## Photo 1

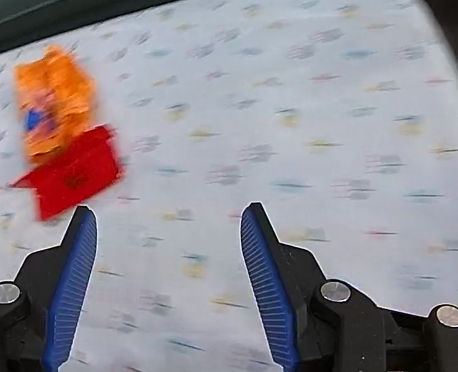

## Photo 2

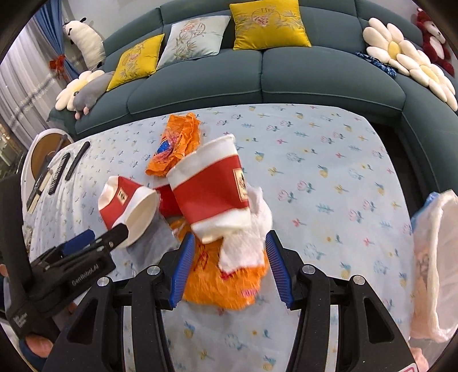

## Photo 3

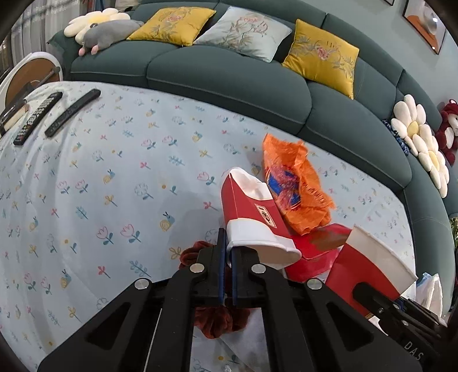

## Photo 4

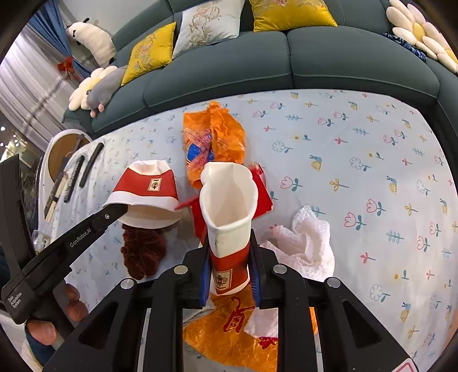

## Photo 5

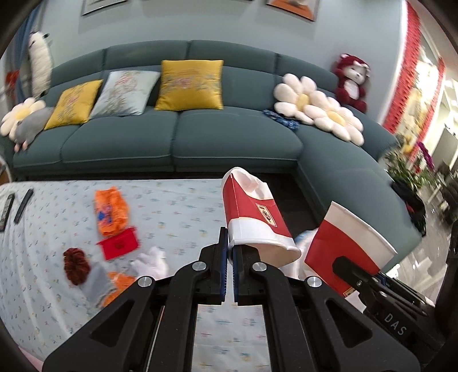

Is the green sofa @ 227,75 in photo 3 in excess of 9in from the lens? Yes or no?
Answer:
Yes
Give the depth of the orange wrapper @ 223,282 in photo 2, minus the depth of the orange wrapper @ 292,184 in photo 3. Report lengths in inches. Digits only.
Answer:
-3
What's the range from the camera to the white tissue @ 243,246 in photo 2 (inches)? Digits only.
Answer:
6
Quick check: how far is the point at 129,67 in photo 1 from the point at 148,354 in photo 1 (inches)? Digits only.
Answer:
11
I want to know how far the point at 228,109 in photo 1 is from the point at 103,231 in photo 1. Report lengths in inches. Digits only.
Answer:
6
